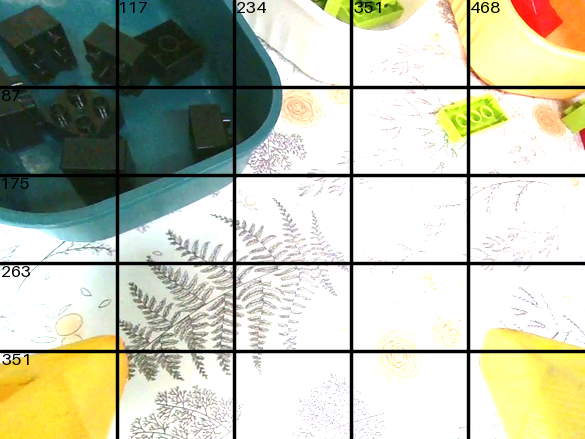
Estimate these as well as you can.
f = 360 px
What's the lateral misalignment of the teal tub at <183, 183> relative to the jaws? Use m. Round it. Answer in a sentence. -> The left/right gap between the gripper fingers and the teal tub at <183, 183> measures 0.06 meters to the left.
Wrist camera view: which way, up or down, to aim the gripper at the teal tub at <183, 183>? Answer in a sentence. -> As shown by the wrist cam, the gripper reaches the teal tub at <183, 183> in aim by moving up.
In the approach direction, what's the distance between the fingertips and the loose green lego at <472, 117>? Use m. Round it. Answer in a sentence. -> Looking down the gripper's axis, the fingertips are behind the loose green lego at <472, 117> by 0.25 meters.
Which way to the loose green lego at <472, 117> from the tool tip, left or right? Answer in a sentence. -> The loose green lego at <472, 117> lies to the gripper's right.
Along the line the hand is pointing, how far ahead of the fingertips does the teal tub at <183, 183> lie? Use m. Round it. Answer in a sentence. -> Counting only the direction the gripper points, the teal tub at <183, 183> is ahead of the jaw tips by 0.09 meters.
